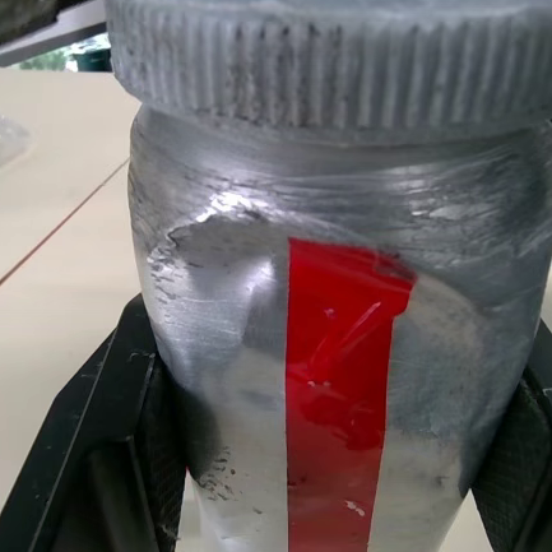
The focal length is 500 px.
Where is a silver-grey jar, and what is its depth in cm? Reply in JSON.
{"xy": [343, 360], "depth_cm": 5.5}
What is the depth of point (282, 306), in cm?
5.5
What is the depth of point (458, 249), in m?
0.054
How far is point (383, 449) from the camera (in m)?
0.061
